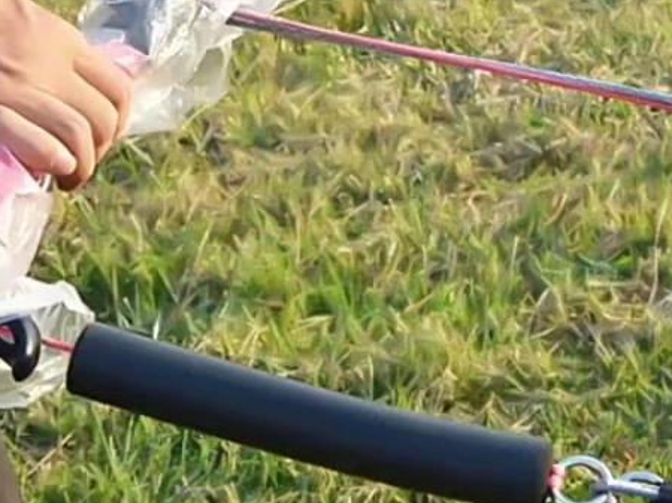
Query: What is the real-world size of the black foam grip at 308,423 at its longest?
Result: Approx. 23 centimetres.
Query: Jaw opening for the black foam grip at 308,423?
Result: Approx. 3 centimetres.
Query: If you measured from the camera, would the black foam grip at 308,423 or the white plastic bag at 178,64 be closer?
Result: The black foam grip.
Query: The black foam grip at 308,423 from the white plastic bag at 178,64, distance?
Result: Approx. 30 centimetres.
